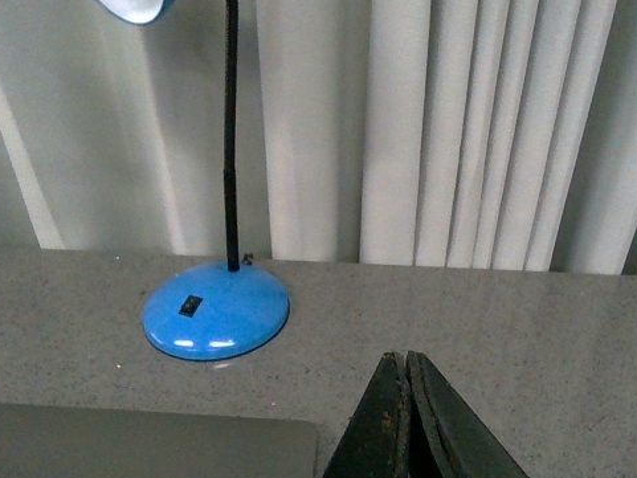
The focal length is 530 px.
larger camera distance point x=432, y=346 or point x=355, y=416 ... Point x=432, y=346
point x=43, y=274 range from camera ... 599 millimetres
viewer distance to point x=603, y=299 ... 537 millimetres
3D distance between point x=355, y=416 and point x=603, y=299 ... 546 millimetres
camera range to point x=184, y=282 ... 535 millimetres
